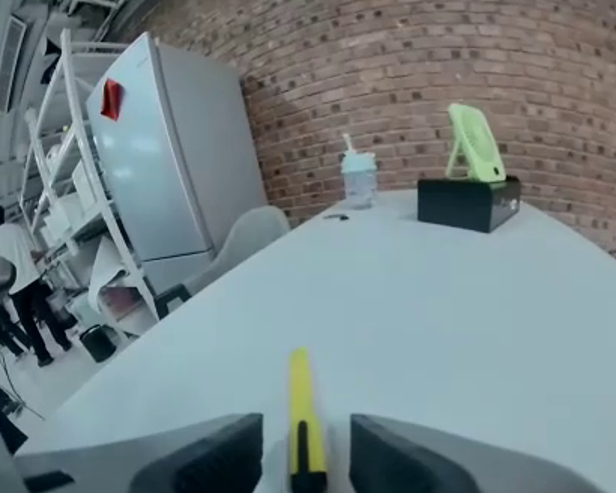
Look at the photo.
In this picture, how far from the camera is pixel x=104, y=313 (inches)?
Close to 57.7 in.
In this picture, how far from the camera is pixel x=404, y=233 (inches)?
Close to 15.1 in.
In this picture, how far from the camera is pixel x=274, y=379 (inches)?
Close to 5.4 in.
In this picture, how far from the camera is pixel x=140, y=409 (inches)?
Close to 4.7 in.
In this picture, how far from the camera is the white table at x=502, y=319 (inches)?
Close to 5.8 in.
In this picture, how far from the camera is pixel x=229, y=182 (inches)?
Close to 38.6 in.
